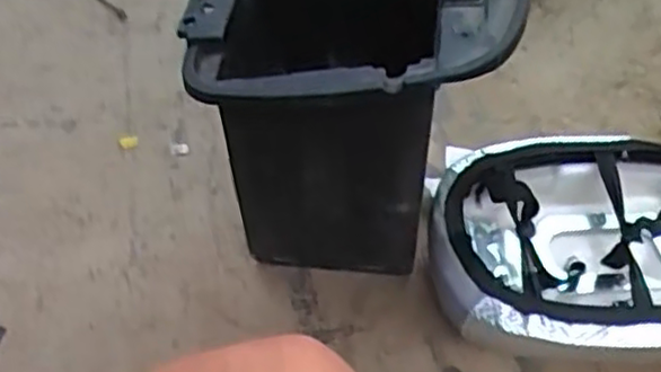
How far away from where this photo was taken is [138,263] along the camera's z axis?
0.891 meters

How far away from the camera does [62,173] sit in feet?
3.314

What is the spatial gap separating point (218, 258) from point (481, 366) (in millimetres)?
315

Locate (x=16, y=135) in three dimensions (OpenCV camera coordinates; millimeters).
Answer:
(-401, -64, 1032)

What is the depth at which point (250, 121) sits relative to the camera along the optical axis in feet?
2.224

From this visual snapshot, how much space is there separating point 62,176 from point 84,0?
29.3cm

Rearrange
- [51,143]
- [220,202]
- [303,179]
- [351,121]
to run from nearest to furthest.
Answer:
[351,121]
[303,179]
[220,202]
[51,143]

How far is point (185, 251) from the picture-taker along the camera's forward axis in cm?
90.5

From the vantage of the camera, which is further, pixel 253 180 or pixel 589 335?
pixel 253 180

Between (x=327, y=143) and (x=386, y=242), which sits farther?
(x=386, y=242)

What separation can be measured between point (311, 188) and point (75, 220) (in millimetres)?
323

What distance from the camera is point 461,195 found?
0.811 m

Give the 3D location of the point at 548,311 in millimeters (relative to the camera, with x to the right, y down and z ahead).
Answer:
(203, 117, 717)

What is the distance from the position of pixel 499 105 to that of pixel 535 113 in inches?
2.32

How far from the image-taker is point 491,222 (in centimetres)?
82.3

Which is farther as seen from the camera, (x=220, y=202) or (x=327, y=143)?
(x=220, y=202)

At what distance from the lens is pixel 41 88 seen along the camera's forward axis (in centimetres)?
105.8

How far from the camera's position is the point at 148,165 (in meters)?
0.989

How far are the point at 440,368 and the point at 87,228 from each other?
0.433m

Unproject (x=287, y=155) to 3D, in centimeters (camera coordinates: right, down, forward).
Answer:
(-4.0, -2.9, 72.7)

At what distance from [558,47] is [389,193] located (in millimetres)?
451

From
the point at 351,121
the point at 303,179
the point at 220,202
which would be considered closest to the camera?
the point at 351,121

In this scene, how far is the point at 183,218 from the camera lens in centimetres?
93.5
